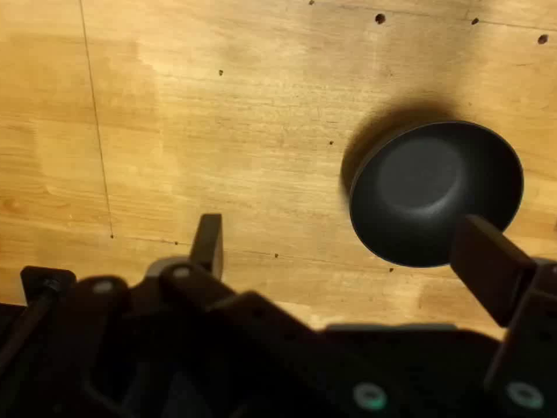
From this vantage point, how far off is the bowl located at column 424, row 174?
approximately 48 cm
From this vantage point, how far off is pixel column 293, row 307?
approximately 58 cm
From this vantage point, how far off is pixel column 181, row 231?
approximately 54 cm
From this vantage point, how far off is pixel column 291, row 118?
approximately 47 cm
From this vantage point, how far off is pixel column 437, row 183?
approximately 49 cm
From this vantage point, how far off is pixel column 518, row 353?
approximately 8 cm
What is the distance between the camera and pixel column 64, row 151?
approximately 50 cm
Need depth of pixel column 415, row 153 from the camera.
approximately 47 cm
